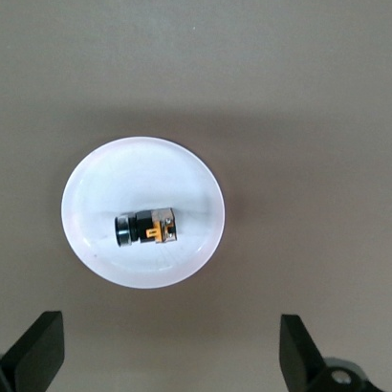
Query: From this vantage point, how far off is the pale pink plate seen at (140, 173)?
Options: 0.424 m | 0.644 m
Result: 0.424 m
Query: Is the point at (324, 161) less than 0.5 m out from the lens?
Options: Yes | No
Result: Yes
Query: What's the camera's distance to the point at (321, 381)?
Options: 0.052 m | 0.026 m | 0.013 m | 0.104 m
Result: 0.104 m
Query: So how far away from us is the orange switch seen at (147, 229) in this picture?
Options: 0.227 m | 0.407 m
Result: 0.407 m
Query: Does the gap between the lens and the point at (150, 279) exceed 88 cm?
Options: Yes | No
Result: No
